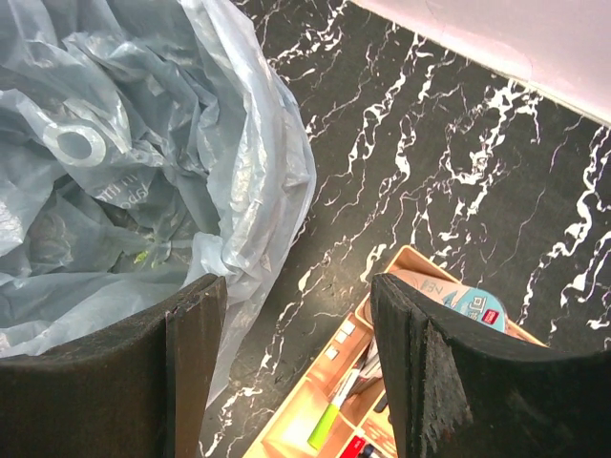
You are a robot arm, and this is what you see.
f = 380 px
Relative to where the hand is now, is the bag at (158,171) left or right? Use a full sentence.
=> To center on the bag at (158,171), the arm must translate left.
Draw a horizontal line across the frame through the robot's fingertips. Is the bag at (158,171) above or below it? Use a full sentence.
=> In the frame, the bag at (158,171) is above the robot's fingertips.
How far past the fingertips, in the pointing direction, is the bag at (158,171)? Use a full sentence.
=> The forward offset of the bag at (158,171) from the gripper's fingertips along the tool axis is 18.3 cm.
